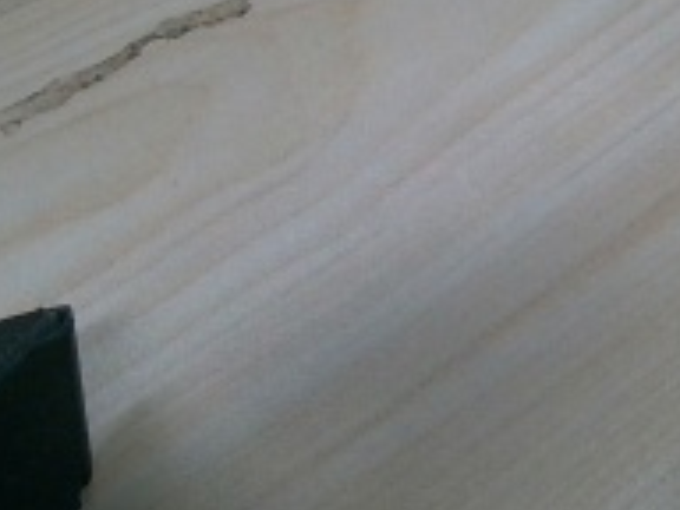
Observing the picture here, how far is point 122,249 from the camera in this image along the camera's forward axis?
0.393 ft

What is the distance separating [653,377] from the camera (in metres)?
0.107

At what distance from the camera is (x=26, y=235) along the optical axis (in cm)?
12.2

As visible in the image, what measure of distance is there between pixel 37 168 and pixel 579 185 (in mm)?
87

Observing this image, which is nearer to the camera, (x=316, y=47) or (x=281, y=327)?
(x=281, y=327)

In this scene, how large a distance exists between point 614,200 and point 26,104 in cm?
9.8

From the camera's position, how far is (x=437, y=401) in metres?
0.107

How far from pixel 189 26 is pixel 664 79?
8.4cm

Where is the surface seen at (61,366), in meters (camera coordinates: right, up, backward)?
(-0.029, -0.012, -0.083)

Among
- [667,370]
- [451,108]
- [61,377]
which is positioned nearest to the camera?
[61,377]

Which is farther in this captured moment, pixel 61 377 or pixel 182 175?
pixel 182 175

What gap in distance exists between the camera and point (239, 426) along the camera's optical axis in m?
0.107

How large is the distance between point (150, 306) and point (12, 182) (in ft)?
0.106

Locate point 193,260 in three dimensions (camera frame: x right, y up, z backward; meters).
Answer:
(-0.022, -0.001, -0.118)

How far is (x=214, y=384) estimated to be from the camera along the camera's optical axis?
0.110 m

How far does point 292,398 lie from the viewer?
0.108 m

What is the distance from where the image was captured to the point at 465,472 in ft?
0.336

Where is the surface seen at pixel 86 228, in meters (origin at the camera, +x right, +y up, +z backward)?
(-0.039, 0.004, -0.122)

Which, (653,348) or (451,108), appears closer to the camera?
(653,348)

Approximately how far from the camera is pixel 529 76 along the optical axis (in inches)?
5.19

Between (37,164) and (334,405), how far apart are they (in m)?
0.063

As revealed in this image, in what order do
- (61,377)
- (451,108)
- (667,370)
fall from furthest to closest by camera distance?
1. (451,108)
2. (667,370)
3. (61,377)

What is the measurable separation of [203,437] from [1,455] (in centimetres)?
3.7
